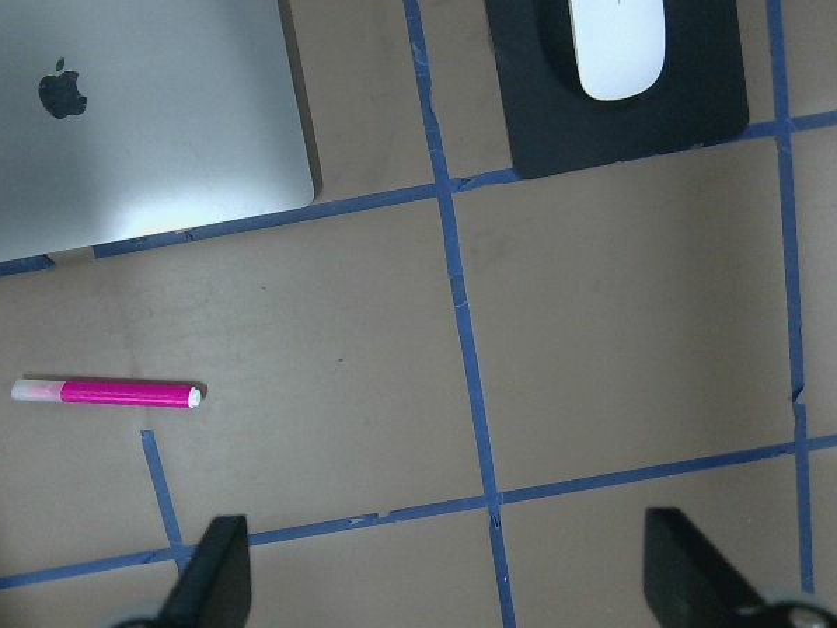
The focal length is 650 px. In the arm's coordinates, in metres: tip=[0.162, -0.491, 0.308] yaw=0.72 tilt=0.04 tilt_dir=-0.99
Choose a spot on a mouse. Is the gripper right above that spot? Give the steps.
Mouse: pixel (613, 10)
Where the gripper would land: (414, 316)
Offset right in the image ≈ 0.128 m
Offset up in the image ≈ 0.203 m
Image right, in the arm's axes = (cos(yaw), sin(yaw)) = (cos(0.72), sin(0.72)) = (0.752, 0.659)
Image up, in the arm's axes = (-sin(yaw), cos(yaw)) = (-0.659, 0.752)
Move = offset right · image right + offset up · image up = 0.128 · (0.752, 0.659) + 0.203 · (-0.659, 0.752) = (-0.038, 0.237) m
New position = tip + move = (0.162, -0.491) + (-0.038, 0.237) = (0.124, -0.254) m
Distance to move = √((-0.038)² + 0.237²) = 0.240 m
Lined up (within 0.02 m)? 0.240 ≥ 0.02, so no
